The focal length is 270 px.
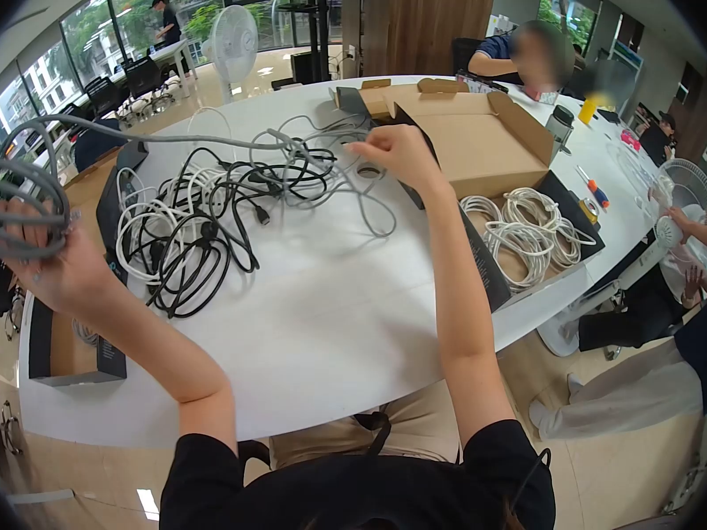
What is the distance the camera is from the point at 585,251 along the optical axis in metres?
0.44

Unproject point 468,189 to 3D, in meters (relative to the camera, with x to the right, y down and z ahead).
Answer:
(0.222, -0.144, 0.475)

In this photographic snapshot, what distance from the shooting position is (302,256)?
0.46 m

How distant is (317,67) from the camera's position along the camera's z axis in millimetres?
1891

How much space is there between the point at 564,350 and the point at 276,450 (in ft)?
4.47

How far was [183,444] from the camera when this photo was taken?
0.21 m

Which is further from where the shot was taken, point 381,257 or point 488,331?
point 381,257

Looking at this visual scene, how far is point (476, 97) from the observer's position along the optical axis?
1.943 feet

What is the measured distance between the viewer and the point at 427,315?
414 millimetres

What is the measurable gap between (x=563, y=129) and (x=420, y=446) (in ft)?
2.71

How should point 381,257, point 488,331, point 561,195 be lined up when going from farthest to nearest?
1. point 561,195
2. point 381,257
3. point 488,331

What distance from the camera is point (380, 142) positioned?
0.33 metres

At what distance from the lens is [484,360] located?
29.2cm

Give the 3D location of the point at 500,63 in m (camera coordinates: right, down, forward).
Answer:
(0.748, -1.014, 0.927)

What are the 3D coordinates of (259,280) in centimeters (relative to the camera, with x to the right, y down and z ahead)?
(-15.5, 2.6, 42.8)

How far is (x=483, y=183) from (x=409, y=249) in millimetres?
214

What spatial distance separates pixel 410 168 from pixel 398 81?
777mm

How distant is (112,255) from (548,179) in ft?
3.31

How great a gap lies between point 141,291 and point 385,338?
0.45 m

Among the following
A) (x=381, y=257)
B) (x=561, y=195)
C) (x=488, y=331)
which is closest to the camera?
(x=488, y=331)

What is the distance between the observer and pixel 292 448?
462 millimetres

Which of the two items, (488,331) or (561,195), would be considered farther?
(561,195)

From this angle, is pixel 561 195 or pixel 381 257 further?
pixel 561 195
